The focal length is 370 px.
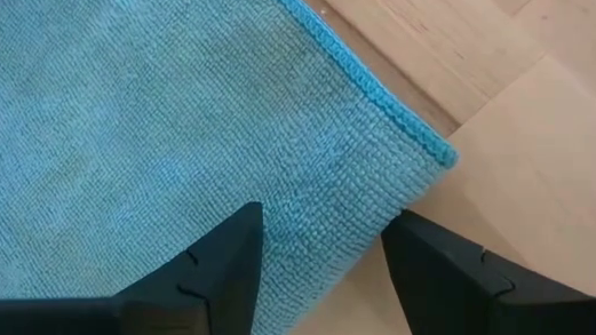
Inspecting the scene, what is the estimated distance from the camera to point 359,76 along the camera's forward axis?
11.2 centimetres

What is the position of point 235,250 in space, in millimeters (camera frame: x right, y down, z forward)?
(-13, 17, 74)

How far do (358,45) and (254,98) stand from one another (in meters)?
0.038

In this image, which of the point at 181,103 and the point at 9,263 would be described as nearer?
the point at 181,103

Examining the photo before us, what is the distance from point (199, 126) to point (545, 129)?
108 mm

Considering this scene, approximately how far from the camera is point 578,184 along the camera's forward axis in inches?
3.88

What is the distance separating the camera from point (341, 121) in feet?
0.375

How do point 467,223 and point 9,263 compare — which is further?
point 9,263

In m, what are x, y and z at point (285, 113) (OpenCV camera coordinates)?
(-0.004, -0.018, 0.121)

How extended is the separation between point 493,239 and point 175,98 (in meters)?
0.114

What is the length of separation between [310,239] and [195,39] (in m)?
0.081

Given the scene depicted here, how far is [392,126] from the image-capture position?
10.9 cm

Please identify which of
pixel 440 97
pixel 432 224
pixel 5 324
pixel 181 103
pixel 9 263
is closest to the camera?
pixel 5 324

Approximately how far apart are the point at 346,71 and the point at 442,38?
0.098 feet

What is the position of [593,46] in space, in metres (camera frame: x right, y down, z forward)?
(0.079, -0.033, 0.098)

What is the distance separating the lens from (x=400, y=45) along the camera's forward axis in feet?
0.372

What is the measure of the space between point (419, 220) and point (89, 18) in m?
0.146

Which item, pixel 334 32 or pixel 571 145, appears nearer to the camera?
pixel 571 145

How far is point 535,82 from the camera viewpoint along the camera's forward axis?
102 millimetres

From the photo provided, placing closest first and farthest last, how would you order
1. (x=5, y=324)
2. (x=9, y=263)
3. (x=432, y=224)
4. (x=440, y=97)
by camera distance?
(x=5, y=324) → (x=432, y=224) → (x=440, y=97) → (x=9, y=263)

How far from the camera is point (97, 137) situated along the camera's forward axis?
0.146 m

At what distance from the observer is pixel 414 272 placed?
86 mm

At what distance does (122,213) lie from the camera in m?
0.142
